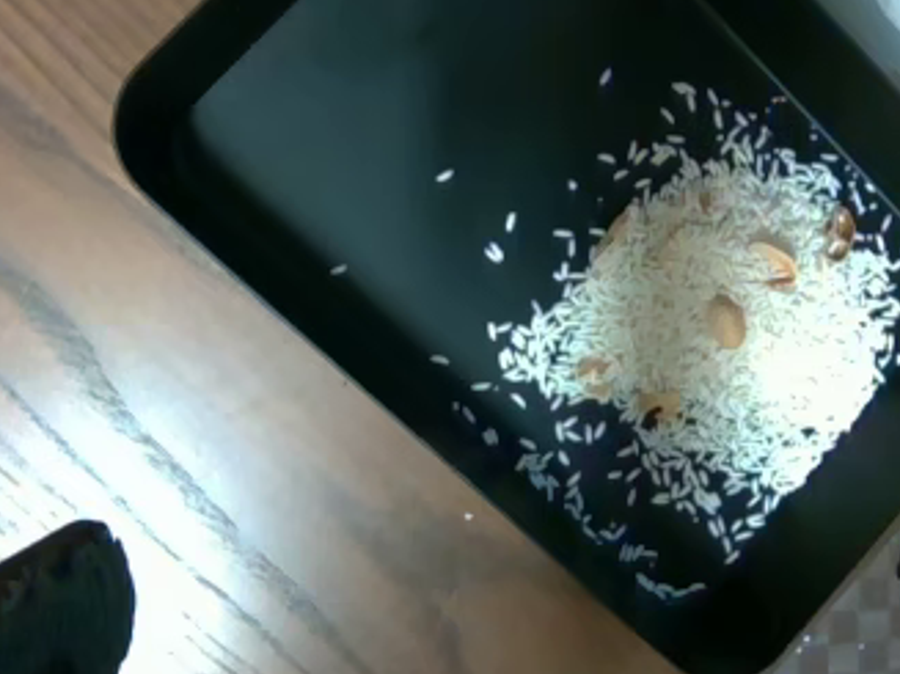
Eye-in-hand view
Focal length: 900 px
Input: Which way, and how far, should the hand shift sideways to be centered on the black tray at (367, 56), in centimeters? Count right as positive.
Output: -4.8
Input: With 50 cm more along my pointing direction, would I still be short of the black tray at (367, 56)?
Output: no
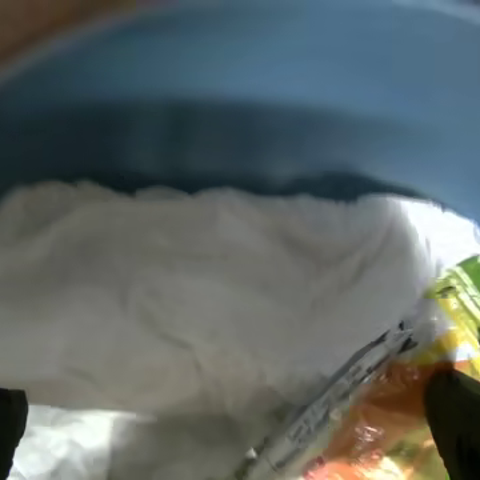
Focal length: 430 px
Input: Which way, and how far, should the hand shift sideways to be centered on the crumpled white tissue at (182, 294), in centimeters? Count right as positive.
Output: -0.9
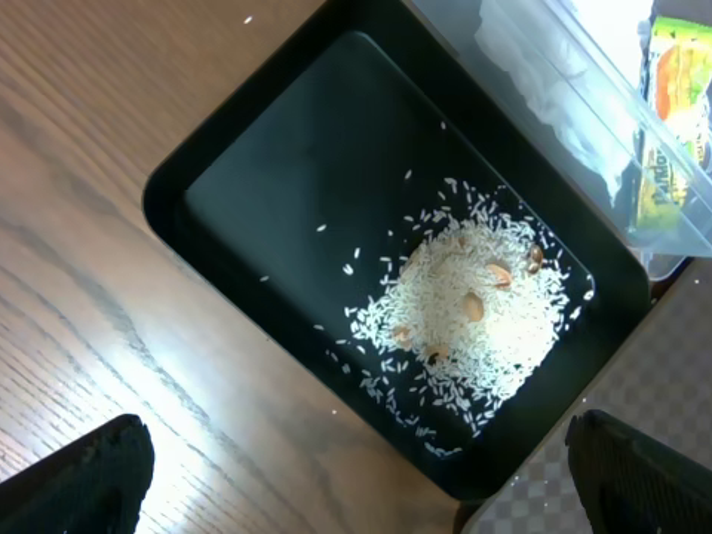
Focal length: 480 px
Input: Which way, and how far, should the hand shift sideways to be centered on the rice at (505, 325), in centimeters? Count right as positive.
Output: +10.1
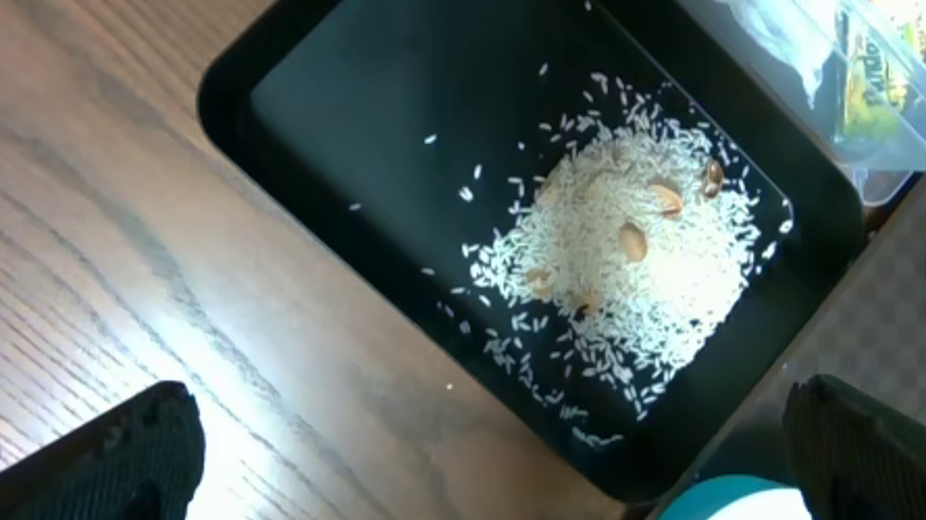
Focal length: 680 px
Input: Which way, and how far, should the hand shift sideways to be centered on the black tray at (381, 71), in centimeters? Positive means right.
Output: -5.1
